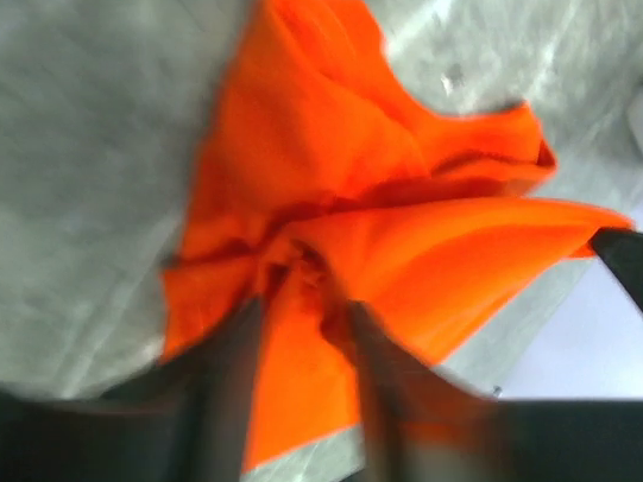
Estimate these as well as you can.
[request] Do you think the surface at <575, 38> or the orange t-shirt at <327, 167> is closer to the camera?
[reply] the orange t-shirt at <327, 167>
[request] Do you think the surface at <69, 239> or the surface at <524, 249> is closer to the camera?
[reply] the surface at <69, 239>
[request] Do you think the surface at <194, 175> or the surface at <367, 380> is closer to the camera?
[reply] the surface at <367, 380>
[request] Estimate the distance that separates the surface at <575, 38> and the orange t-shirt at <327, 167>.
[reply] about 8.5 in
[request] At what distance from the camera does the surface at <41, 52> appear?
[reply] about 4.6 in
